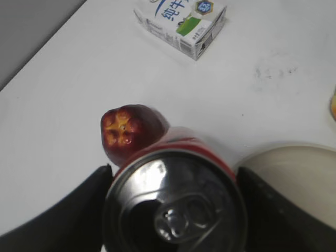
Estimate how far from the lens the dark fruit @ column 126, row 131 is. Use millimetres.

Around 266 millimetres

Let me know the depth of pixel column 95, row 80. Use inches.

Around 13.3 inches

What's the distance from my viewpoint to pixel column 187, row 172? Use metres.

Around 0.092 metres

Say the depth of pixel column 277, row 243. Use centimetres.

Around 7.7 centimetres

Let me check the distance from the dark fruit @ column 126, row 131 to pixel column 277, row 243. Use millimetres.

Around 205 millimetres

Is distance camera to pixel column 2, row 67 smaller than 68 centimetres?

Yes

